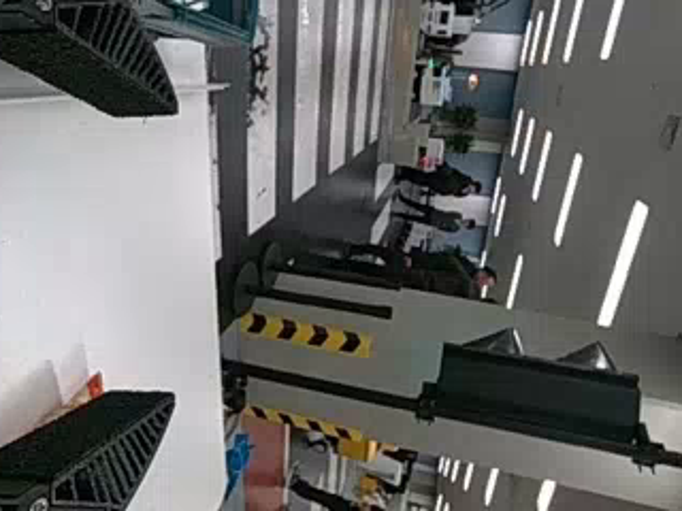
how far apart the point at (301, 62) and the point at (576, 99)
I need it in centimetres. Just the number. 515.3
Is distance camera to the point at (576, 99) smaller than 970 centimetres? yes
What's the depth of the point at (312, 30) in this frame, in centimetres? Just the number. 317.2
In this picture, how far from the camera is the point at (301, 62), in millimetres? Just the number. 3065
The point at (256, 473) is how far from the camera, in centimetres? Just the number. 359.9
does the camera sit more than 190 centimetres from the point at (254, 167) yes
